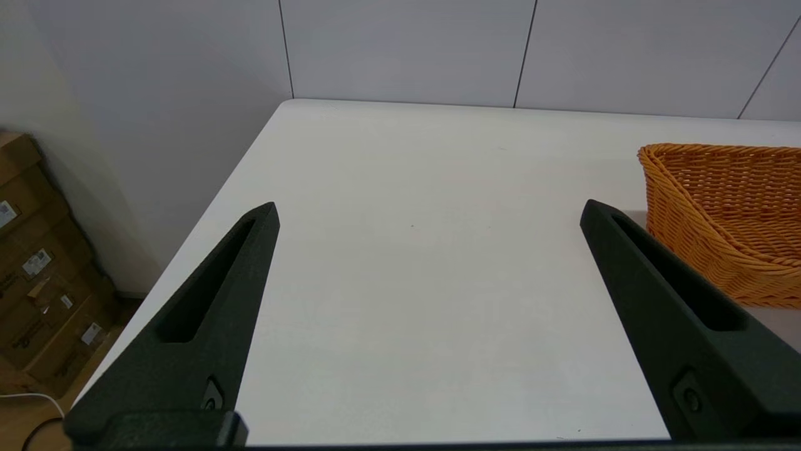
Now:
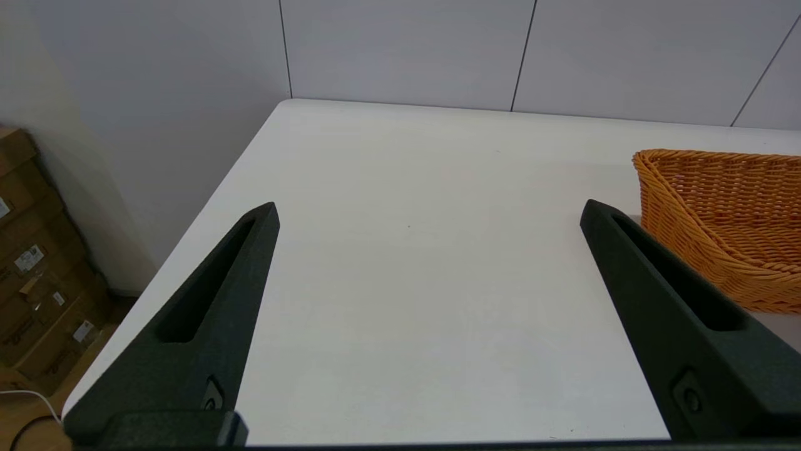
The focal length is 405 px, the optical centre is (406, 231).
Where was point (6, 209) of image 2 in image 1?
[13, 214]
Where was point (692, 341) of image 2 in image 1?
on the gripper
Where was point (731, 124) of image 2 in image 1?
[738, 116]
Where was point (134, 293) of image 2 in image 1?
[140, 295]
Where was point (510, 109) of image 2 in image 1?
[513, 105]
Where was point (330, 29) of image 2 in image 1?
[331, 29]
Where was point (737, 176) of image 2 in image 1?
[745, 170]
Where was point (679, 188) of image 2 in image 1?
[686, 182]
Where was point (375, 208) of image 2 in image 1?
[378, 208]
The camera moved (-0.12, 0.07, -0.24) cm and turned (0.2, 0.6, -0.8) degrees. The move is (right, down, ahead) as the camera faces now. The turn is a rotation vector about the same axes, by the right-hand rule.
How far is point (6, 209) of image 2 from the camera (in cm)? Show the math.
Same point in image 1: (13, 214)
Lens distortion: small
Without the rotation = (13, 214) rotated by (-0.2, -0.6, 0.8) degrees = (5, 210)
Parallax in x = 5 − 6 = -1 px, too small to triangulate
Depth ≈ 84.3 cm
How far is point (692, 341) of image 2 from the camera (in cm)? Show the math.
Same point in image 1: it moves with the camera, so can't triangulate
Depth ≈ 7.7 cm
